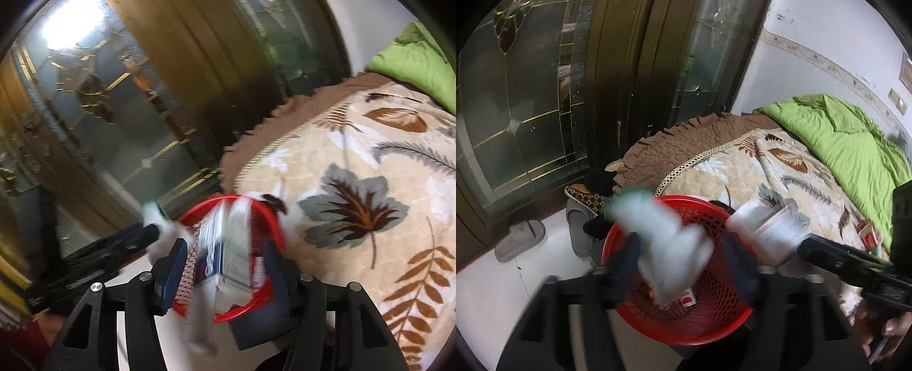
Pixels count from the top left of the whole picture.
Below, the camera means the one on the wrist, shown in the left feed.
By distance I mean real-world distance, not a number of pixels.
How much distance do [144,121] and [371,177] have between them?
2.354 feet

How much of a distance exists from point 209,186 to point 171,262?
2.544 feet

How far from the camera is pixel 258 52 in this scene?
0.530 metres

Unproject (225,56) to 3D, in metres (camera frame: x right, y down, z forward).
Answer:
(0.004, -0.544, 0.514)

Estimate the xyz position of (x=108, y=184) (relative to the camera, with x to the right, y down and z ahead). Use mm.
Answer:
(-539, -58, 682)

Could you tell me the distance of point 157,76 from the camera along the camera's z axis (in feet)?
1.635

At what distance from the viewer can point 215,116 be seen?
66.3cm

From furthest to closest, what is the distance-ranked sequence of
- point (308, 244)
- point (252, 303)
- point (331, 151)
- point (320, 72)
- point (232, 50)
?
point (320, 72)
point (232, 50)
point (331, 151)
point (308, 244)
point (252, 303)

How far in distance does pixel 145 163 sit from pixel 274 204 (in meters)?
0.631

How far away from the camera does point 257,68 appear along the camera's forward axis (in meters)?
0.575

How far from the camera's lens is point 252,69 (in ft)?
1.879

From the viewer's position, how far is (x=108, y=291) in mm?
64

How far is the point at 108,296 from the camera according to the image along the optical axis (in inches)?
2.40

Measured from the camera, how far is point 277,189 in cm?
26.8

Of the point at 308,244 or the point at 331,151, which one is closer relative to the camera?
the point at 308,244

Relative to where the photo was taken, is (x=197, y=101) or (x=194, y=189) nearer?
(x=197, y=101)

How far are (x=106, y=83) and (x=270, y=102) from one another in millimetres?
696
